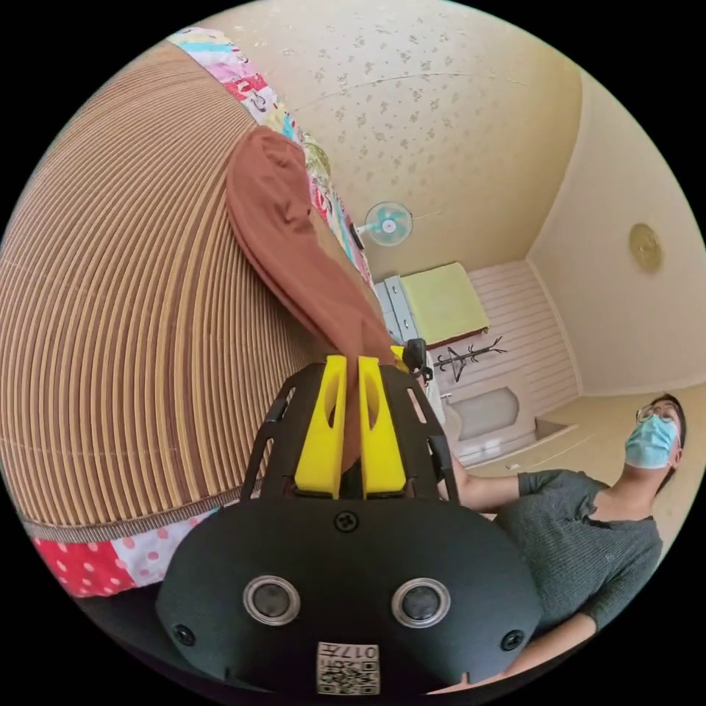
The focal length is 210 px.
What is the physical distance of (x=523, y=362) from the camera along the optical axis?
104.26 inches

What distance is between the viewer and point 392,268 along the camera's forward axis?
9.328 feet

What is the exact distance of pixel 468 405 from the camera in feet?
9.459

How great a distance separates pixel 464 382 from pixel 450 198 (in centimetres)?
252.3

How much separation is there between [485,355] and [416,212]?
2.269 meters

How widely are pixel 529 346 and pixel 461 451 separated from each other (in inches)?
79.53

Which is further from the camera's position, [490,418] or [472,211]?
[490,418]

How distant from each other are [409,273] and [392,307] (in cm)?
67.7

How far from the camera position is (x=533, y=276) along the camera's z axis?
2.747 m

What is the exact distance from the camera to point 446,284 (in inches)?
113.04

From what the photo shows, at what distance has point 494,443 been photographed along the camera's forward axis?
2647mm

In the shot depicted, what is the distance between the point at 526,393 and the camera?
2.566 meters

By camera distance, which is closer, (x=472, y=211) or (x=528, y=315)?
(x=472, y=211)

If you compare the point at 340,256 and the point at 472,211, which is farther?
the point at 472,211

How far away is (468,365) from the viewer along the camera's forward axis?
2.932 meters

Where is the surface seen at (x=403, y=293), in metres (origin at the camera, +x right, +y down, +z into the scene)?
(0.683, -0.972, 2.893)

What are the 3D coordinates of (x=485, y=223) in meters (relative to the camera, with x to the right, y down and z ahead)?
(1.726, -1.831, 2.085)

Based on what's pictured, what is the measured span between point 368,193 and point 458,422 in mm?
3232

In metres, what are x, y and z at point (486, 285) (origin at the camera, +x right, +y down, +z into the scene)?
(2.224, -1.278, 3.008)

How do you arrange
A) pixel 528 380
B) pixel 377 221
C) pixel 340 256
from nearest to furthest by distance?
pixel 340 256
pixel 377 221
pixel 528 380

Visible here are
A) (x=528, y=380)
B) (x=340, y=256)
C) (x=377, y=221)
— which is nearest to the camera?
(x=340, y=256)

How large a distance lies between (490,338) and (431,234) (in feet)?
5.982

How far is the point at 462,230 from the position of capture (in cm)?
222.4
